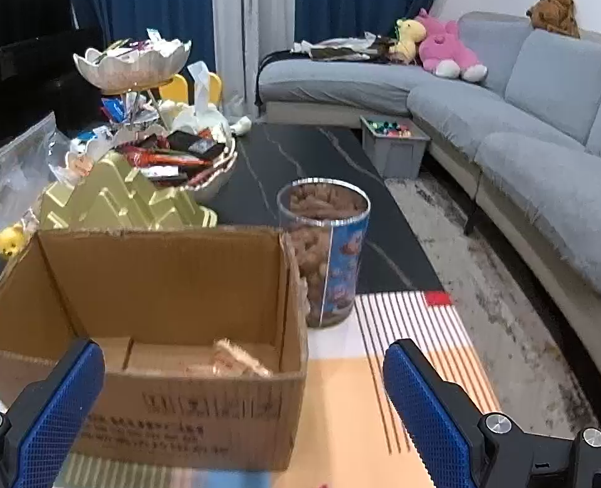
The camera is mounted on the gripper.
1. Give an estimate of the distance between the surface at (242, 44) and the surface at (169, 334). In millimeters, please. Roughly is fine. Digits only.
2401
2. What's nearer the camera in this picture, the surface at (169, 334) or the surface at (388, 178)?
surface at (169, 334)
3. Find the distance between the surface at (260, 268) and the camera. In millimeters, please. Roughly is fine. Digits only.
334
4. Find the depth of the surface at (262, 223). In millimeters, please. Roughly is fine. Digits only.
612
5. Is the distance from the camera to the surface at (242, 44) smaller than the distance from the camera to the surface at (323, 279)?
no
